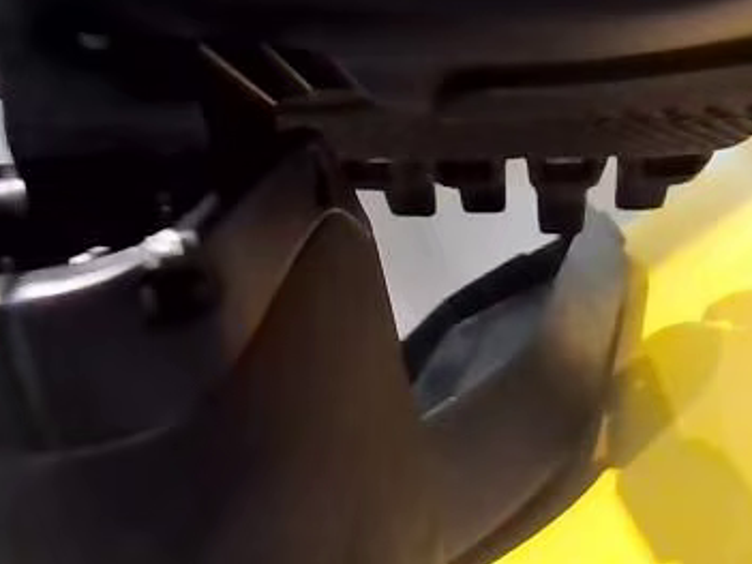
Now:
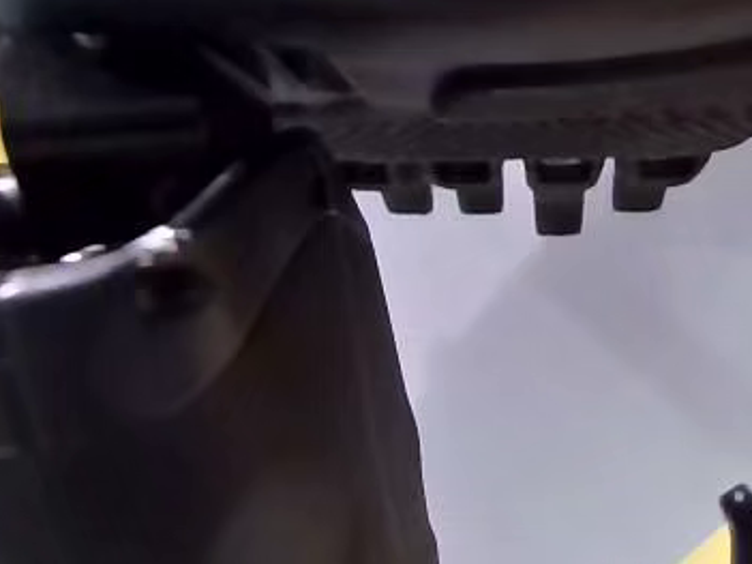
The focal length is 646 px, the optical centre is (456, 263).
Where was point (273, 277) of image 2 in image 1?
on the gripper
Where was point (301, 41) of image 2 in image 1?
on the gripper
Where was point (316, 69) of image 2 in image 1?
on the gripper
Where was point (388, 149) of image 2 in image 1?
on the gripper
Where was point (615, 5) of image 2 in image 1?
on the gripper
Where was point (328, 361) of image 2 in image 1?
on the gripper
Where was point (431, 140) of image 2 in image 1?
on the gripper
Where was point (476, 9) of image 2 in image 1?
on the gripper
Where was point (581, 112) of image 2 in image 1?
on the gripper
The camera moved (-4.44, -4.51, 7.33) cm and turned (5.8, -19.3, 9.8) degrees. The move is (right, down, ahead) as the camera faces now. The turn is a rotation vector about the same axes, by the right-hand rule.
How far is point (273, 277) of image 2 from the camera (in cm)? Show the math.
Match in image 1: it moves with the camera, so can't triangulate
Depth by eye ≈ 5.7 cm
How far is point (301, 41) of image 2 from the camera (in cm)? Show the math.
Match in image 1: it moves with the camera, so can't triangulate
Depth by eye ≈ 5.6 cm
